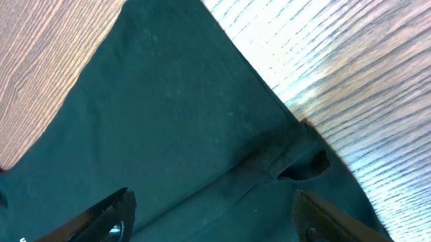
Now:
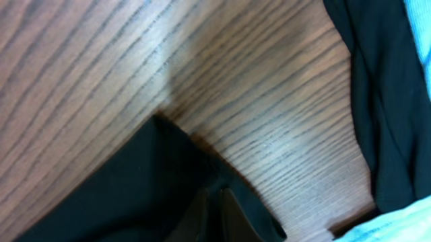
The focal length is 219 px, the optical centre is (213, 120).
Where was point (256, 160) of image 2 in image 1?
[348, 144]
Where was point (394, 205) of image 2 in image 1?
out of view
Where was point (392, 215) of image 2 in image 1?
out of view
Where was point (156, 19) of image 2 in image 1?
[264, 6]
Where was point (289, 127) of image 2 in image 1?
[390, 107]
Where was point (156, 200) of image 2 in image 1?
[241, 172]
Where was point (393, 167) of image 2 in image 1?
out of view
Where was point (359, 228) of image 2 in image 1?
out of view
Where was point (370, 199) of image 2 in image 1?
out of view
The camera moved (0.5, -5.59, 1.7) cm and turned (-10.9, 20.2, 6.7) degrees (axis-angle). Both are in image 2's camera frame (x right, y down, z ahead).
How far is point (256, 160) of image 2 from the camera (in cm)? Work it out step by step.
Match in image 1: (348, 144)
Lens distortion: small
Without the rotation = (348, 144) rotated by (10.9, -20.2, -6.7) degrees = (257, 92)
Shift in y = 92 − 160 = -68 px
Pixels from centre = 92 − 120 = -28 px
Depth = (focal length × move down − pixels from centre × move ahead) / shift = (219 × (-5.59) − (-28) × 1.7) / (-68) = (-1224.21 − (-47.6)) / (-68) = -1176.61 / (-68) = 17.3 cm
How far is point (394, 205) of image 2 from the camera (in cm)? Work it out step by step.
Match in image 1: out of view, so can't triangulate
Estimated depth ≈ 17.7 cm
